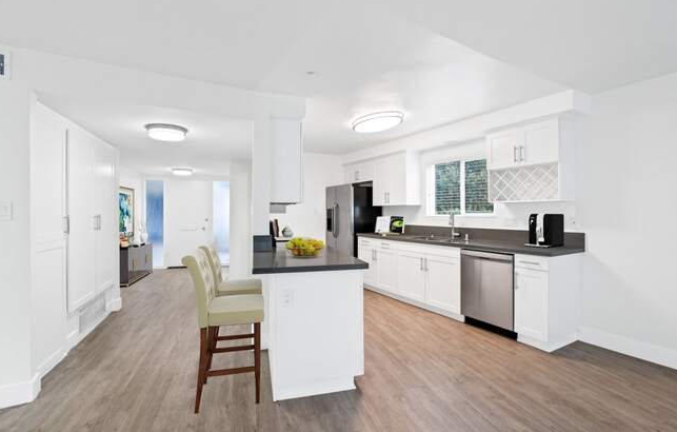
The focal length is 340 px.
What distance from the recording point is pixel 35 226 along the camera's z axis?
97.6 inches

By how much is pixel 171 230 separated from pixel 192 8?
6.87 meters

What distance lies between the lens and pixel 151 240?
25.5ft

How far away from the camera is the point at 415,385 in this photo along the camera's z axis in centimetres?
252

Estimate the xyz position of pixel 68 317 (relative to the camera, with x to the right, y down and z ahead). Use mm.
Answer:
(-2521, 950, 3154)

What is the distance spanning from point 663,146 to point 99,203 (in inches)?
220

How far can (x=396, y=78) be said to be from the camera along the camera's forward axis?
2.88 metres

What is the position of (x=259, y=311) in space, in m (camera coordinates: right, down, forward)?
(-0.55, 0.66, 2.35)

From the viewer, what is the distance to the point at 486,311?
3636mm

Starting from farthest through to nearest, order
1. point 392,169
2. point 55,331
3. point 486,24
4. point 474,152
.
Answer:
point 392,169 > point 474,152 > point 55,331 > point 486,24

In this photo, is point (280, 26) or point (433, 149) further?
point (433, 149)

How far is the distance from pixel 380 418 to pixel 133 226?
7009 millimetres

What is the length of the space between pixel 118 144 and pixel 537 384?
196 inches

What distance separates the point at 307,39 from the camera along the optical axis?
221cm

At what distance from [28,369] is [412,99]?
3.79 metres

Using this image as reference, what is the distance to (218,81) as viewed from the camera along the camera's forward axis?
2836 millimetres

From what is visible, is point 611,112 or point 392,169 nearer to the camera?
point 611,112

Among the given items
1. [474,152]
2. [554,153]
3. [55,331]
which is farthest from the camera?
[474,152]

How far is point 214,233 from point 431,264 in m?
5.68

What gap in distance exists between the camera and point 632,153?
3112mm

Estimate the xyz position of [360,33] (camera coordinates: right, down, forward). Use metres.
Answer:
(0.14, -1.16, 2.14)

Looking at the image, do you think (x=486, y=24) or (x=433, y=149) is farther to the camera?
(x=433, y=149)

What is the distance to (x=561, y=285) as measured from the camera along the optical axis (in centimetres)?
325
